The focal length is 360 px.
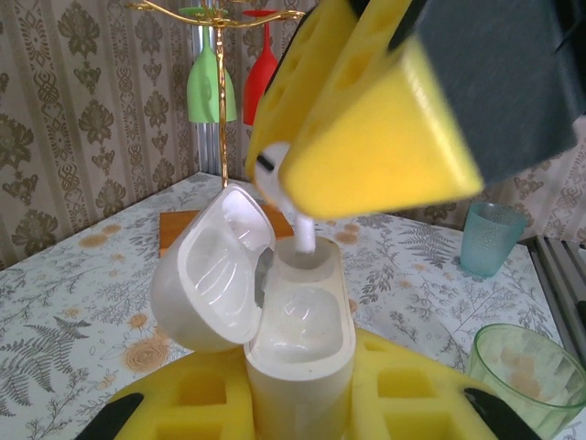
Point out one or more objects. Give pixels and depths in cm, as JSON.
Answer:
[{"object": "white charging case", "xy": [295, 321], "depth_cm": 7.1}, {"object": "lid", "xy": [215, 275], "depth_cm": 6.8}]

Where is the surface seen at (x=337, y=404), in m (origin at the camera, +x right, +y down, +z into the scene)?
(0.007, 0.032, 0.062)

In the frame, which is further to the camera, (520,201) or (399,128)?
(520,201)

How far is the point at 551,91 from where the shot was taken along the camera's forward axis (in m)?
0.076

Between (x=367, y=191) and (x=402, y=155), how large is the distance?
0.034ft

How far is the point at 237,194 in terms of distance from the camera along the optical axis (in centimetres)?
9.9

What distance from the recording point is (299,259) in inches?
3.60

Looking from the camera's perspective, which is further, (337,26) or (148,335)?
(148,335)

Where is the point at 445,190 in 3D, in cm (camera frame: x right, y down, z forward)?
(3.0, -0.6, 7.1)

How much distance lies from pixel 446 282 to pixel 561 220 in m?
0.313

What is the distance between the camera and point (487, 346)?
31.7cm

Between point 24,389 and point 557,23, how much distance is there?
44.7cm

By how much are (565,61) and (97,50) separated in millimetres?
646

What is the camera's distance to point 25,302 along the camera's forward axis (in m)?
0.428

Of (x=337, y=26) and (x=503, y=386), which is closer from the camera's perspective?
(x=337, y=26)

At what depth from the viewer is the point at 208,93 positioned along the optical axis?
0.571 metres

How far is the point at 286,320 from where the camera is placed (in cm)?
7.1

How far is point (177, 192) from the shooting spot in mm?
743
